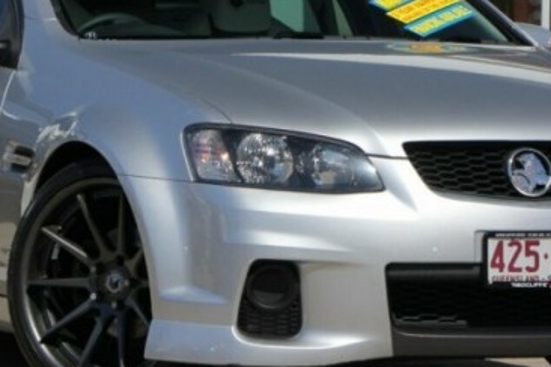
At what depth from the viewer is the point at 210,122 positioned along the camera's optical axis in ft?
25.0

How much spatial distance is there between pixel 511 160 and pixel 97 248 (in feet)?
3.76

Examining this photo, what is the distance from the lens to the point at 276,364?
7.55 metres

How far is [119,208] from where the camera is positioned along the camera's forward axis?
25.8ft

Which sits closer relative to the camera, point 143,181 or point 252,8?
point 143,181

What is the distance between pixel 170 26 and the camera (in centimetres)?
885

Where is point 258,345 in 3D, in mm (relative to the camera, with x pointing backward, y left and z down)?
(-7571, 44, 407)

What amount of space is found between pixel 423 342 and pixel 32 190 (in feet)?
4.20

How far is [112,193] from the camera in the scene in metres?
7.88

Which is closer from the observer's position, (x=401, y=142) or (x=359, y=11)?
(x=401, y=142)

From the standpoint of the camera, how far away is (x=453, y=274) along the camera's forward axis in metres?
7.56

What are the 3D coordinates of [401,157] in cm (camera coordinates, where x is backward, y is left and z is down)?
(-756, -32, -7)

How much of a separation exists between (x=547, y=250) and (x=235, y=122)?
854 mm

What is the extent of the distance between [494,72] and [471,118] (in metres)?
0.66

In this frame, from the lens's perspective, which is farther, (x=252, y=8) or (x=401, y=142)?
(x=252, y=8)

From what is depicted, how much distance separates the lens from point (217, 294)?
297 inches

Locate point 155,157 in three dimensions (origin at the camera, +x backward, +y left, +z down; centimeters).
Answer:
(-767, 31, -7)

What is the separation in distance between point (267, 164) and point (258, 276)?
280mm

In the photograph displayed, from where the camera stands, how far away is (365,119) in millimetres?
7641

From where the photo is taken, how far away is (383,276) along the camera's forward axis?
7512 millimetres

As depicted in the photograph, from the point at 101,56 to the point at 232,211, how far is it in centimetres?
100
